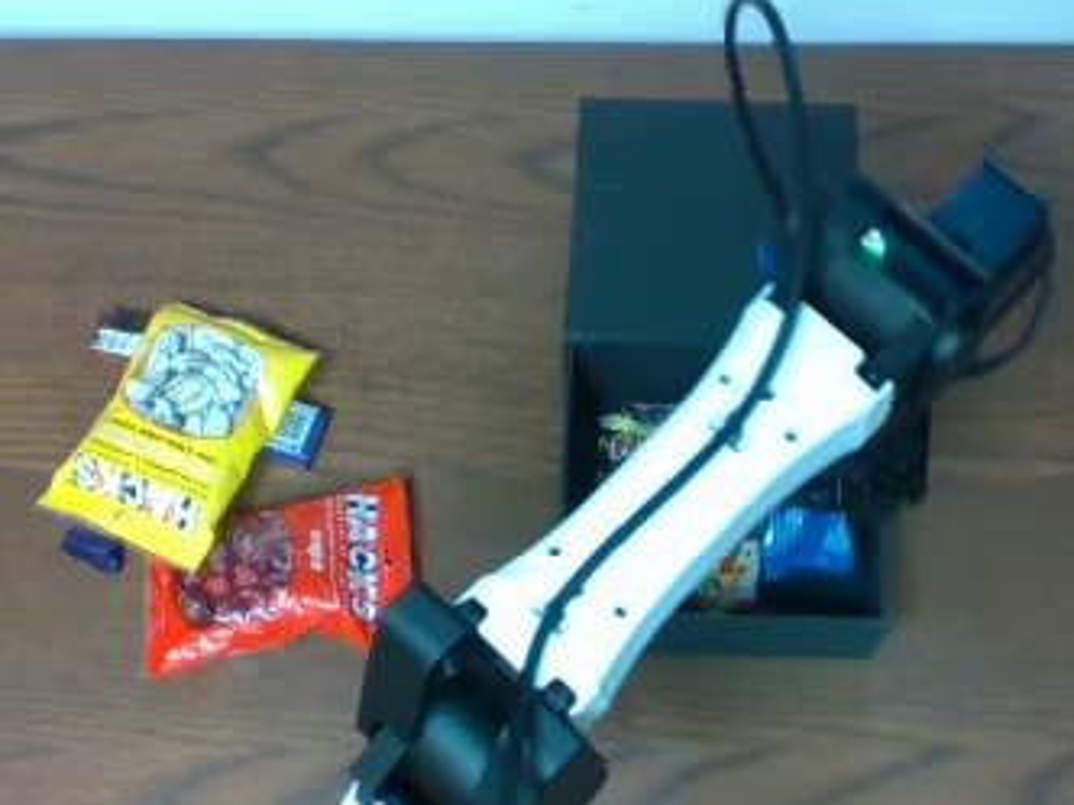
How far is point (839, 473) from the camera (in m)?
0.72
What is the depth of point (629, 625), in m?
0.54
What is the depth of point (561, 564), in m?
0.55
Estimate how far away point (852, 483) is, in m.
0.73
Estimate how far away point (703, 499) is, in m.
0.55
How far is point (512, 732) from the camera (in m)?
0.53
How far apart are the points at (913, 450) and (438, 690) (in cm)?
28.5
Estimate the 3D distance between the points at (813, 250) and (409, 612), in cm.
20.7
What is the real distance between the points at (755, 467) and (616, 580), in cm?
6.7
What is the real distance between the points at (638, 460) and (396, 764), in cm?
16.3
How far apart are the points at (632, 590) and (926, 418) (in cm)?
26.5
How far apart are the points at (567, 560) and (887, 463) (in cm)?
25.1
